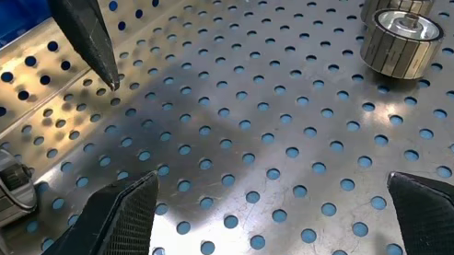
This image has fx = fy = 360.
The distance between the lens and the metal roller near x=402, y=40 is 0.17 m.
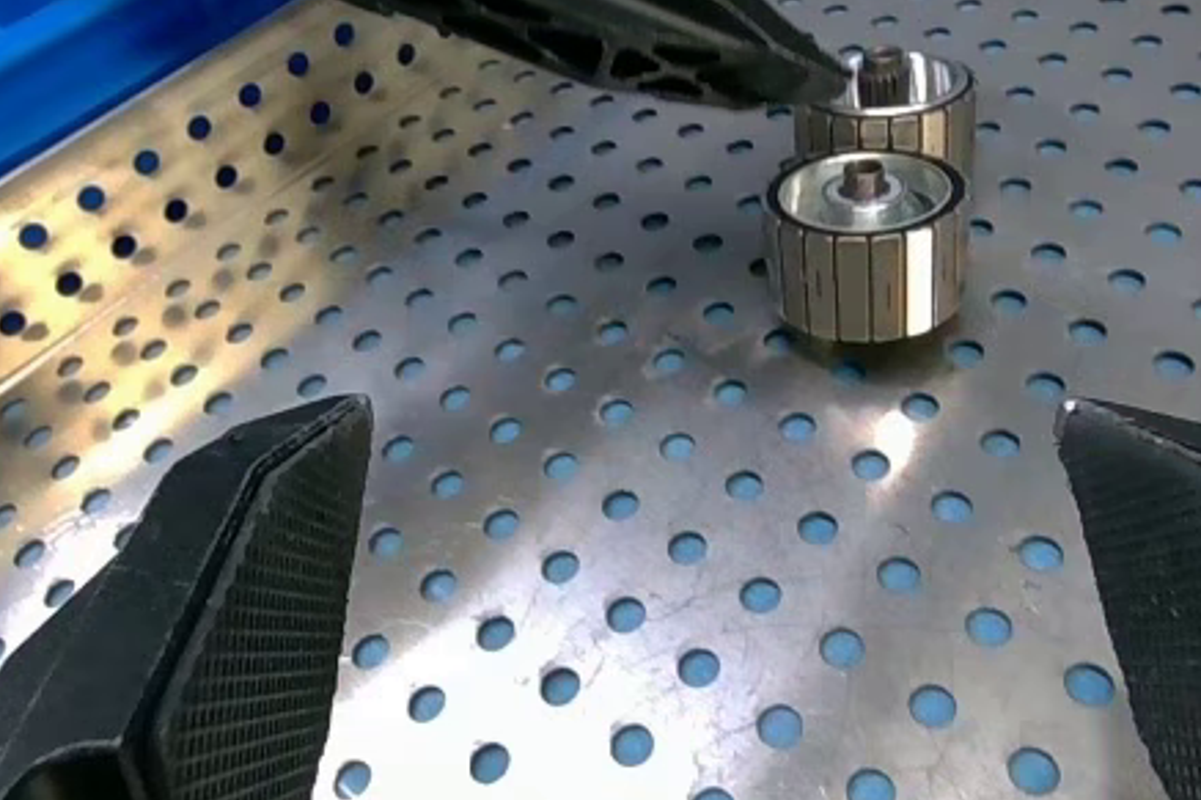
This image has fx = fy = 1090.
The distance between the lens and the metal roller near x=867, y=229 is 0.18 m.
